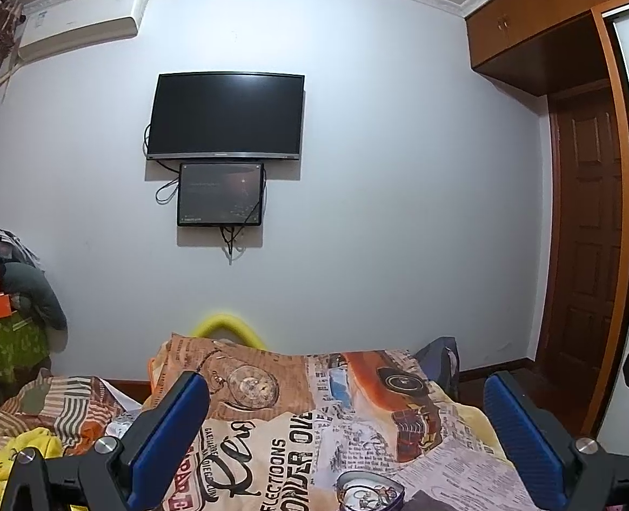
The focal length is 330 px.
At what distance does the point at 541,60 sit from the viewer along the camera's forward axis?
4.385ft

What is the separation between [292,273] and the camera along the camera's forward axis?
160.9 centimetres

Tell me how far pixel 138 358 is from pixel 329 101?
1624 mm

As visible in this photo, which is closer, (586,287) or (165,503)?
(165,503)

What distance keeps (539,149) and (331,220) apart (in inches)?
63.77

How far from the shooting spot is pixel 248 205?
147.0cm

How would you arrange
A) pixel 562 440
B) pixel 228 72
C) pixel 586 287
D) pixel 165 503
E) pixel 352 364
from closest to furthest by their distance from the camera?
pixel 562 440, pixel 165 503, pixel 352 364, pixel 228 72, pixel 586 287

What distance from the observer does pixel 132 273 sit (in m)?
1.446

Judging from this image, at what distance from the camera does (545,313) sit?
73.68 inches

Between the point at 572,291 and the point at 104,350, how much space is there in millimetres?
2761

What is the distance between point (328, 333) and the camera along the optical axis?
1669mm

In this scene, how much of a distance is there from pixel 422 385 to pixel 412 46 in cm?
181.2

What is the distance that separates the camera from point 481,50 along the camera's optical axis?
1.577m

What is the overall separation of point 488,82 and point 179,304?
2.250m

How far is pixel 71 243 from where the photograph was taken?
135.8cm

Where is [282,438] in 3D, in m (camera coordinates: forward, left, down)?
(0.511, 0.061, 0.313)

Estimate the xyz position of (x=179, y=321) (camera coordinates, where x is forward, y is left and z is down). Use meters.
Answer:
(1.510, 0.666, 0.308)

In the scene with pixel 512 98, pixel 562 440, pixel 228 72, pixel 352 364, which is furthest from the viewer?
pixel 512 98

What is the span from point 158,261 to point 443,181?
1.548 m

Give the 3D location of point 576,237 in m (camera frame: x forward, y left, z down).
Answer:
(1.617, -1.636, -0.148)

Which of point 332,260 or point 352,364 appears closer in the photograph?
point 352,364

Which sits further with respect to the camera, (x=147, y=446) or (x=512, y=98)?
(x=512, y=98)

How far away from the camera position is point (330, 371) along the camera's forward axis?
0.944 meters
